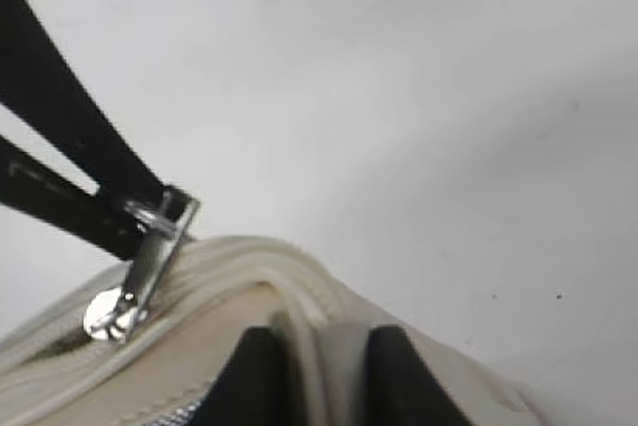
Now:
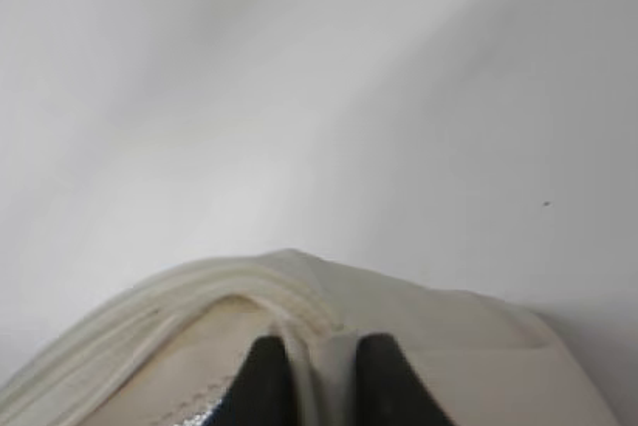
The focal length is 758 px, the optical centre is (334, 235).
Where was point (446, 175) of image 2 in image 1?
[518, 245]
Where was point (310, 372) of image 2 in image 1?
moved
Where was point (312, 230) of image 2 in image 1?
[351, 243]
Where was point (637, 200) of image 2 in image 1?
out of view
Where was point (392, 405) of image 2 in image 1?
on the gripper
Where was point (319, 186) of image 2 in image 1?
[375, 202]
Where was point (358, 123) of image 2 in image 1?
[441, 155]
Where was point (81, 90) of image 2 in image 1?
out of view
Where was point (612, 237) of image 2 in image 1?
out of view
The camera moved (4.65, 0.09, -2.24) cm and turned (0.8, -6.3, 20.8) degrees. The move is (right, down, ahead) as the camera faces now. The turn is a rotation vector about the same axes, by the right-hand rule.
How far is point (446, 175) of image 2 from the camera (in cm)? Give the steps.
Same point in image 1: (518, 245)
Lens distortion: small
Without the rotation = (518, 245) rotated by (-0.8, 6.3, -20.8) degrees = (600, 172)
Parallax in x = 600 - 446 = 154 px
Pixels from centre = 600 - 334 = 266 px
Depth = (focal length * move right - pixels from centre * move ahead) / parallax = (758 * 4.65 - 266 * (-2.24)) / 154 = (3524.7 - (-595.84)) / 154 = 4120.54 / 154 = 26.8 cm
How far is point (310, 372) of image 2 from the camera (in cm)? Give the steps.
Same point in image 1: it moved, so can't triangulate
Depth by eye ~ 10.8 cm
